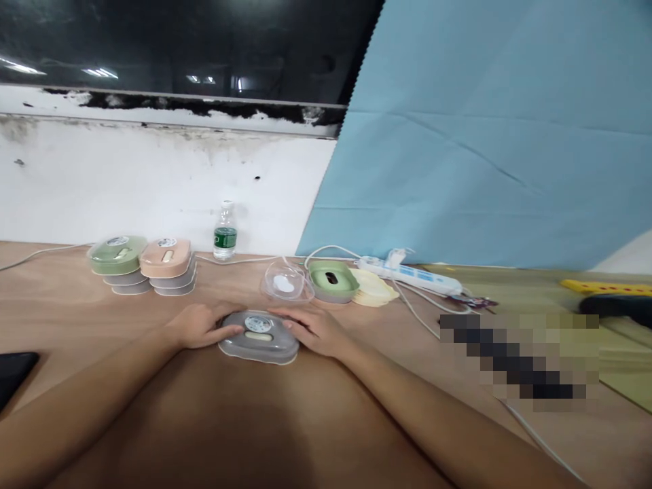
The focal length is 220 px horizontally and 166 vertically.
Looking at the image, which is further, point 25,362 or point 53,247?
point 53,247

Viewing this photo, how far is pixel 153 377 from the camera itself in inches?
9.19

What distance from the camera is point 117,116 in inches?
13.42

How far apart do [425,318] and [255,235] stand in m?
0.464

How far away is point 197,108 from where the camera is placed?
0.402m

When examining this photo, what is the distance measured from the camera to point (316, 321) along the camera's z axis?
0.369m

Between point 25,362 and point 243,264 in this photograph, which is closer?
point 25,362

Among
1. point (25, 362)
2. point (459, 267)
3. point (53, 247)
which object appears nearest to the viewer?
point (25, 362)

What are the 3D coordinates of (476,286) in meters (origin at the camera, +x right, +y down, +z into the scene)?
(0.372, 0.152, 0.801)

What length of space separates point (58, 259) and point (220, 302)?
50.8 centimetres

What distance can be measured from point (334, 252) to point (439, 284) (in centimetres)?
26.9

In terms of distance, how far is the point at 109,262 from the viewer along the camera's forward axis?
282 mm

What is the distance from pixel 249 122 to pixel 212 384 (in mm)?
660

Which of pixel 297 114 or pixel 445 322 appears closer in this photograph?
pixel 297 114

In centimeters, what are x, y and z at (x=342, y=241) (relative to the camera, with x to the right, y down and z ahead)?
(4.5, -1.1, 73.6)

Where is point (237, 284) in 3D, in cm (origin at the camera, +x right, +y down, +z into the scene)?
(-19.9, 13.2, 48.7)

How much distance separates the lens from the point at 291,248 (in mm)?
682

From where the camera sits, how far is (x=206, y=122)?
425 mm

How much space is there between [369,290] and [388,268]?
0.540 ft

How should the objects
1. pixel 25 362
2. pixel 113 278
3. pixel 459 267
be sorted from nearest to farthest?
1. pixel 25 362
2. pixel 113 278
3. pixel 459 267

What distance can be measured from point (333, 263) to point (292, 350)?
30.3cm

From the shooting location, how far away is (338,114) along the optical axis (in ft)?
1.718

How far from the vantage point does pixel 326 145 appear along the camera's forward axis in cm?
52.2
